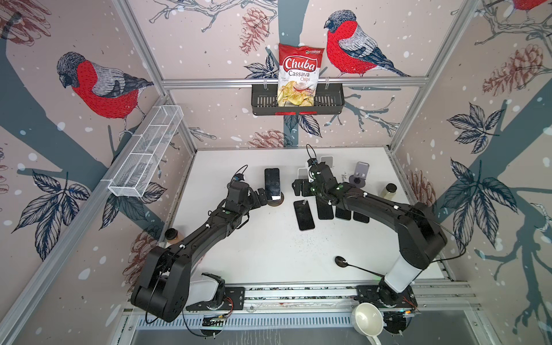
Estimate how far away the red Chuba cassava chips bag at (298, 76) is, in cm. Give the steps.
Opposite edges: (278, 74), (317, 79)
Physical size ≈ 16.4 cm
Size in the image = √((317 - 278)² + (79 - 74)²) = 39 px
Focal length ≈ 210 px
Depth = focal length · physical size / size in the image = 210 · 16.4 / 39 = 88.3 cm
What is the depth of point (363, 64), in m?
0.918
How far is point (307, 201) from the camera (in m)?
0.995
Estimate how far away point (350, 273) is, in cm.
81.4
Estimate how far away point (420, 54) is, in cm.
88.0
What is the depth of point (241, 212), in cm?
70.1
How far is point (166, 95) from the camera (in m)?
0.967
